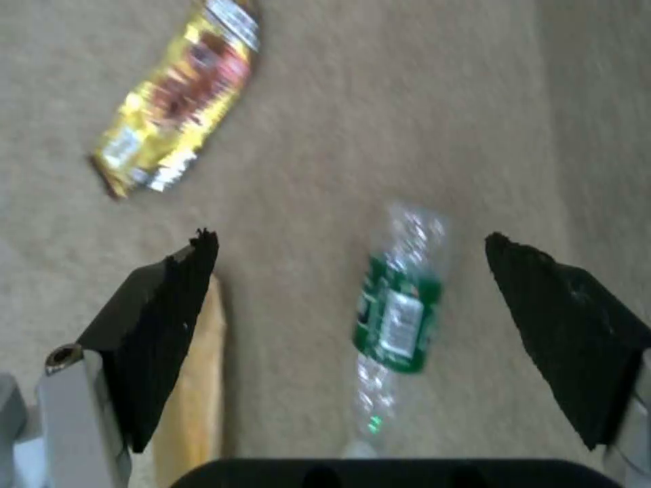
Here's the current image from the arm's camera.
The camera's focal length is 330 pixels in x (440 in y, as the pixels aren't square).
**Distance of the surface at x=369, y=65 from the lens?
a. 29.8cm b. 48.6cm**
a. 29.8cm

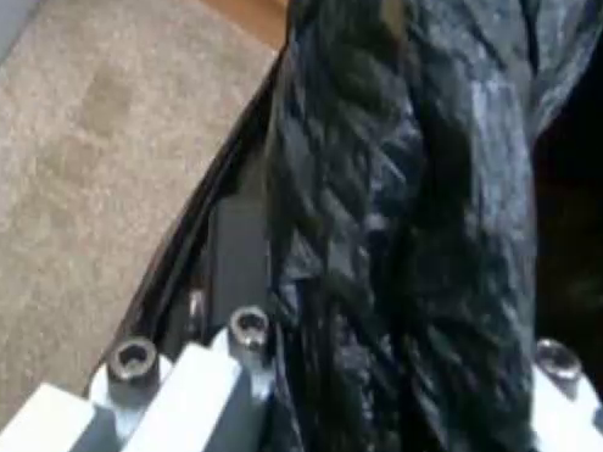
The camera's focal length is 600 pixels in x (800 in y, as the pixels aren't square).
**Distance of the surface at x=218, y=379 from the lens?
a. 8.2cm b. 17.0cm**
a. 8.2cm

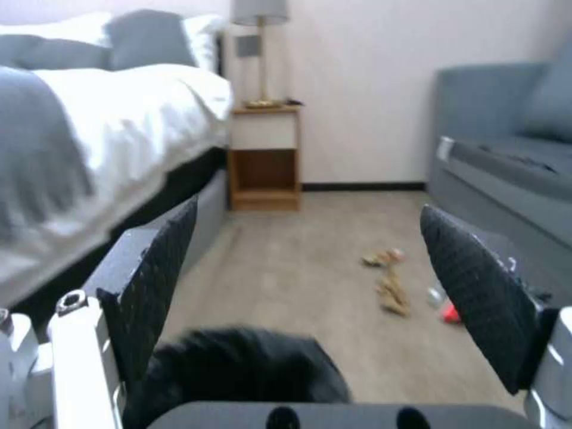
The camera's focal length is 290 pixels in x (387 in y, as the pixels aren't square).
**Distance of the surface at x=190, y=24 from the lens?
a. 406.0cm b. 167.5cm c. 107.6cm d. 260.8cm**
b. 167.5cm

